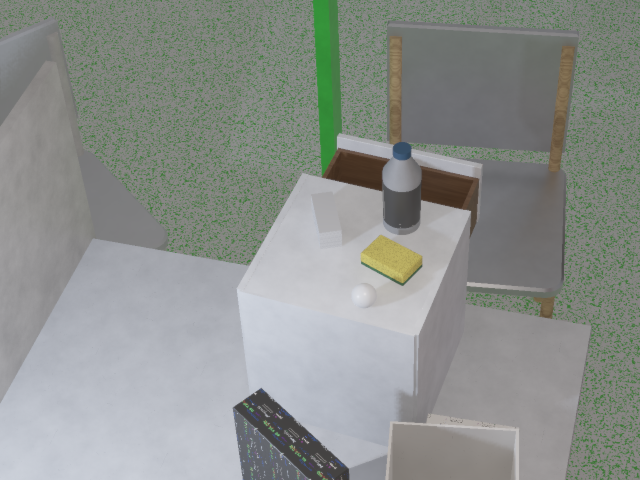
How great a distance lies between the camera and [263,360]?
217.1cm

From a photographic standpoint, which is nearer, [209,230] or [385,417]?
[385,417]

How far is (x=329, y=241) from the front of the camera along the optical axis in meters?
2.116

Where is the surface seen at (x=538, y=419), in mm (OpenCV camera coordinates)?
(377, 310, 2242)

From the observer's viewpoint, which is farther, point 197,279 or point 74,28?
point 74,28

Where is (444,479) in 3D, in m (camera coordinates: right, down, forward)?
(0.204, 0.392, 2.129)

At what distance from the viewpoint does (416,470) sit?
2119 millimetres

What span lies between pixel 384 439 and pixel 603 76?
220.1 cm

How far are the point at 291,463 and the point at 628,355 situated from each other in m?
1.648

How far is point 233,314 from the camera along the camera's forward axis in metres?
2.441

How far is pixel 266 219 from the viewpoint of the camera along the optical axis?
367.7 centimetres

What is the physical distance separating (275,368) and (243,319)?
0.382ft

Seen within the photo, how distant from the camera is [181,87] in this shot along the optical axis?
4.119 meters

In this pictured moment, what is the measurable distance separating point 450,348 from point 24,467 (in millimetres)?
763

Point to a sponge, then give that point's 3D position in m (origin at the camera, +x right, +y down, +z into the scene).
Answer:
[391, 260], at (0.114, 0.033, 2.065)

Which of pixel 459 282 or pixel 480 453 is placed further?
pixel 459 282

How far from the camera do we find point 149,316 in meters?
2.446

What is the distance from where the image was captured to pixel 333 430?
223.8cm
